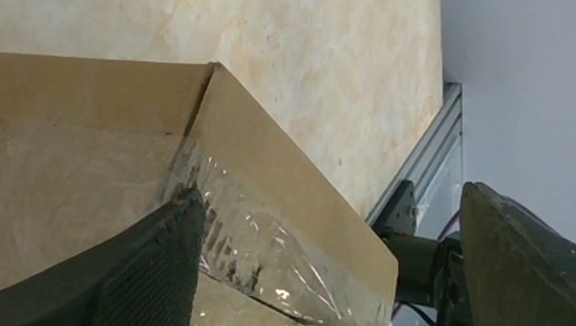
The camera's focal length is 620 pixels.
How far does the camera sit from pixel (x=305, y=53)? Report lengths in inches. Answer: 17.1 inches
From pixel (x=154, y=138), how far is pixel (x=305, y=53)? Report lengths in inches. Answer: 11.4 inches
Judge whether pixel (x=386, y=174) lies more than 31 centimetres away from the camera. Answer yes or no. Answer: Yes
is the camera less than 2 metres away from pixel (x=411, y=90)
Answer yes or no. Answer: Yes
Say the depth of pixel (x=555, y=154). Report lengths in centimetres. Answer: 78.7 centimetres
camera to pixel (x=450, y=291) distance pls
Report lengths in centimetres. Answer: 52.8 centimetres
